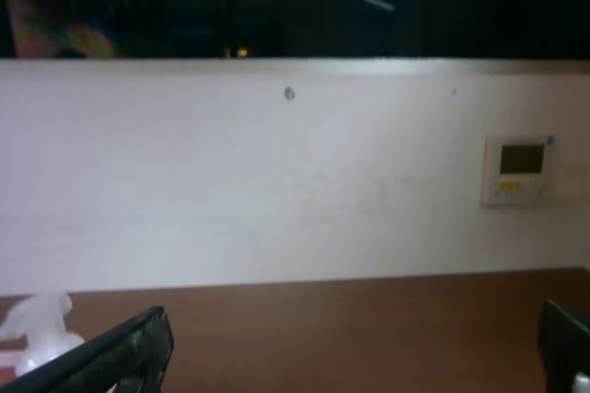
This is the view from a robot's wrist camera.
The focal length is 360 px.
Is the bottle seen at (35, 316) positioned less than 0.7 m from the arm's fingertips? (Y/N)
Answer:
Y
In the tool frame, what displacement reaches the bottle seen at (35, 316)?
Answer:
0.227 m left / 0.118 m down / 0.126 m forward
